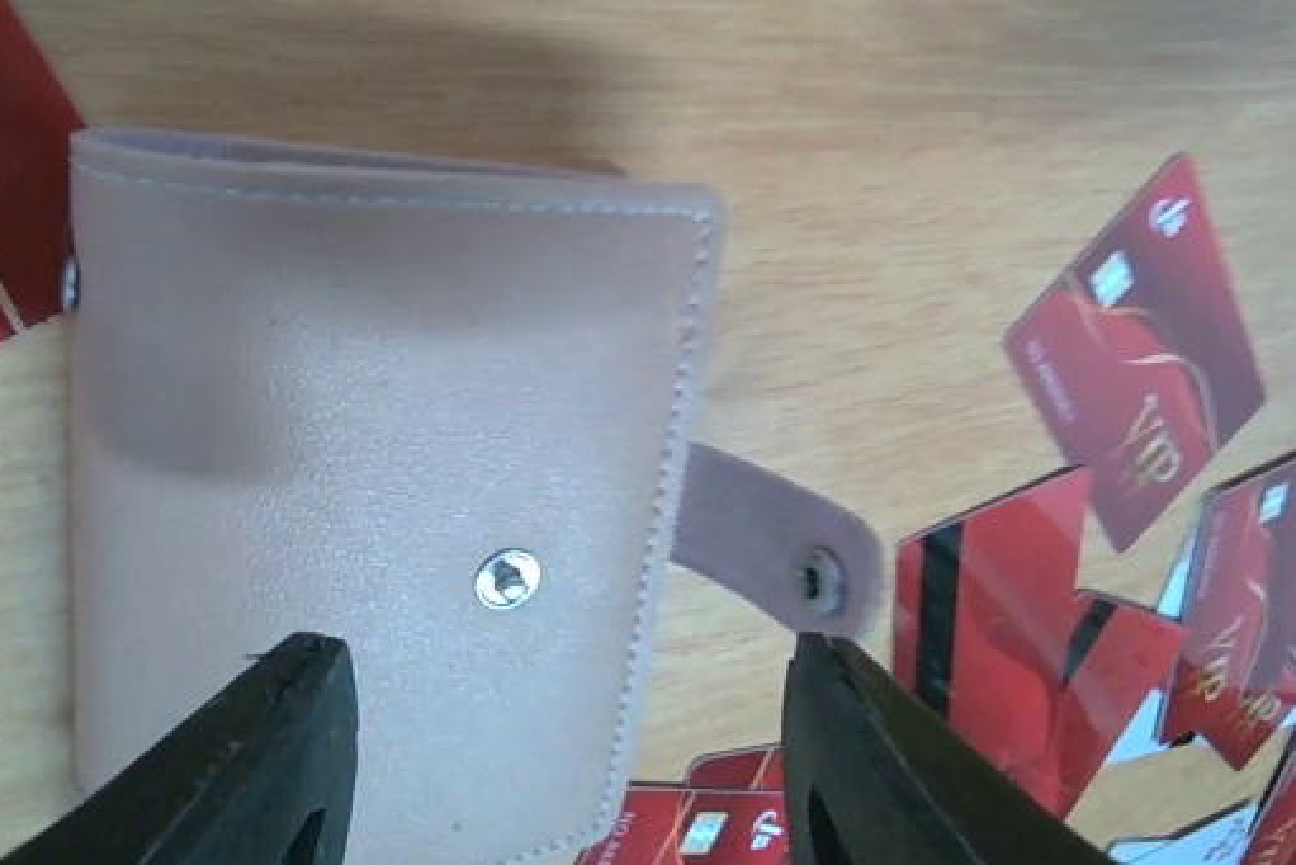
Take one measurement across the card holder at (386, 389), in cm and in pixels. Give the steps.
Real size ≈ 10.2 cm
Opposite edges: (72, 521), (858, 521)
Size in pixels = 858 - 72 = 786 px
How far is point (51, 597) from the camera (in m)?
0.129
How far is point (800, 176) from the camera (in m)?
0.156
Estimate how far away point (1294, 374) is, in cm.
24.1
